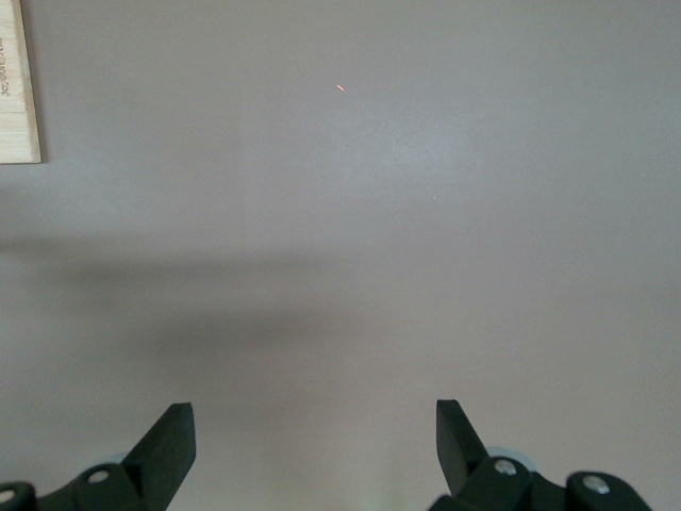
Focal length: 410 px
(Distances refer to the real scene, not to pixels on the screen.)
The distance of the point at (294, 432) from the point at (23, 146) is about 54 centimetres.
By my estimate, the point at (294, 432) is 61 centimetres from the camera.
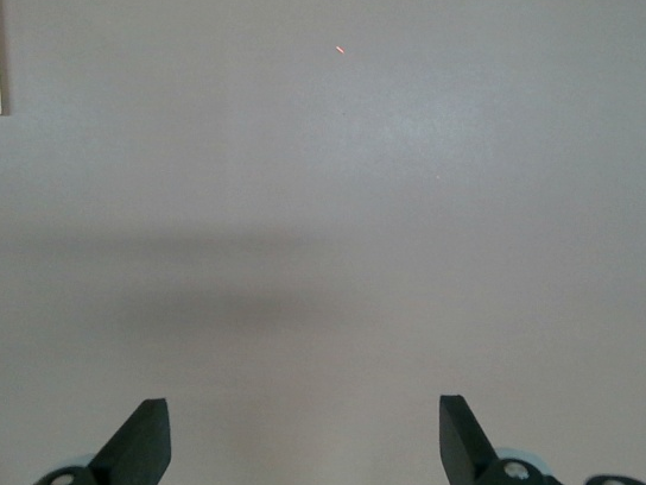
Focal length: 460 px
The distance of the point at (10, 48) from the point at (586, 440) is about 89 centimetres.
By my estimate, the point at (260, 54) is 55 centimetres from the camera.
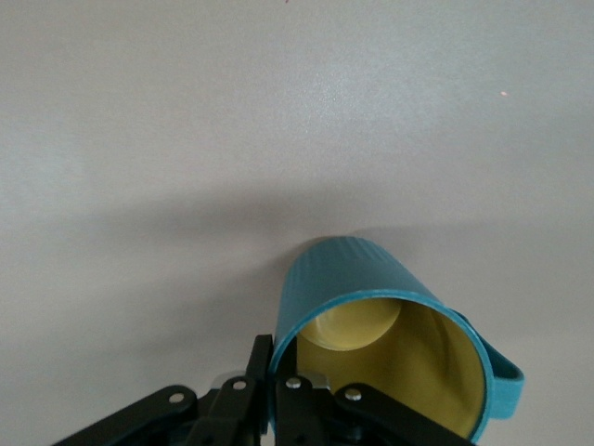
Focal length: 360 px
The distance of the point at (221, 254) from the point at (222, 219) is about 2 centimetres.
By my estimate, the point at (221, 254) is 23 centimetres from the camera.
